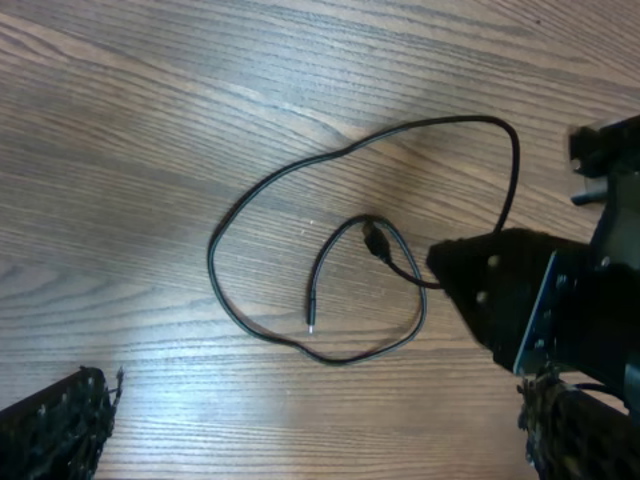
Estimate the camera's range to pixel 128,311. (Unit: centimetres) Its depth is about 33.9cm.
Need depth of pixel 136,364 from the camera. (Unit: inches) About 13.9in.
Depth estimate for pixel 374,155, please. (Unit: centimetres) Pixel 374,155 sits about 35.7cm away.
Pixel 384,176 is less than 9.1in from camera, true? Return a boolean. false
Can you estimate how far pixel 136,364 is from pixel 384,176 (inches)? Just about 10.1in.
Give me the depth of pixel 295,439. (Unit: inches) 16.5in from the camera.
